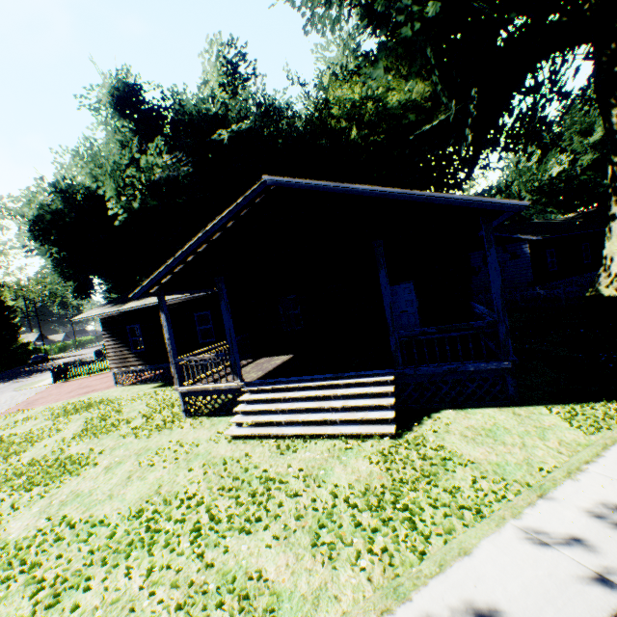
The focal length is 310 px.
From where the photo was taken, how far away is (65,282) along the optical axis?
2638 centimetres

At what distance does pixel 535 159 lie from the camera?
178 ft

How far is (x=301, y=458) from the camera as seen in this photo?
6641 millimetres

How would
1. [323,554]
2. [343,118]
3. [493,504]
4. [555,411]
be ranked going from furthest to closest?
[343,118] > [555,411] > [493,504] > [323,554]

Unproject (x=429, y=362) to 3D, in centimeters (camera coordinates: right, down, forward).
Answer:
(337, 149, 860)

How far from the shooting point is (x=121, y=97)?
20688 mm

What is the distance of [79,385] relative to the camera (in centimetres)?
2230

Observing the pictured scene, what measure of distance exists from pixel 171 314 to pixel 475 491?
1601 cm

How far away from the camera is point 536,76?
2092 cm

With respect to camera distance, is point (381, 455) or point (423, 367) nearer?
point (381, 455)

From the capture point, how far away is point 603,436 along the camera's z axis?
5.47 meters

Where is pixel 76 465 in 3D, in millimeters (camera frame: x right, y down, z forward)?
(-6212, 4197, 8266)

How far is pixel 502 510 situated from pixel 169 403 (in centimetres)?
1236

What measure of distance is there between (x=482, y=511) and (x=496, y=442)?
79.9 inches

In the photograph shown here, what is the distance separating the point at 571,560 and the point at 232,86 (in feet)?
89.6

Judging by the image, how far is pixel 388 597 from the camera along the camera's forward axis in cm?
329

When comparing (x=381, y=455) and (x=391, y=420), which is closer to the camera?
(x=381, y=455)

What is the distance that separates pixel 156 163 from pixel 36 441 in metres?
15.5

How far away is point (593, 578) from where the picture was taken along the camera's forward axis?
10.2 feet

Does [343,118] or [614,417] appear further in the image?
[343,118]

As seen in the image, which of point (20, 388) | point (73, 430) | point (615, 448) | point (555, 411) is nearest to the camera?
point (615, 448)

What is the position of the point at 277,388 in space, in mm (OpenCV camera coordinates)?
(-962, 2471, 9469)

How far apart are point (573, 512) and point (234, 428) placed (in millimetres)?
7119
